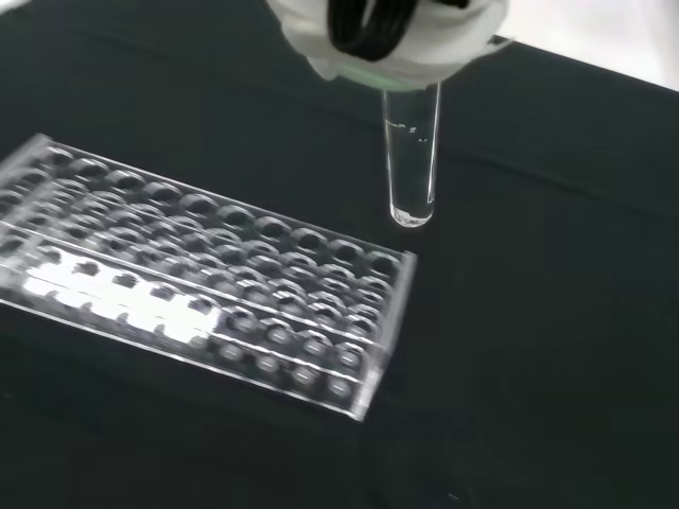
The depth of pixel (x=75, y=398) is 0.36 m.
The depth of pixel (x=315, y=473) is 0.36 m.
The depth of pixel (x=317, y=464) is 0.36 m.
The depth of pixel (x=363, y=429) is 0.38 m.
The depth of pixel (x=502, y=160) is 0.64 m.
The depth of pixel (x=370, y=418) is 0.39 m.
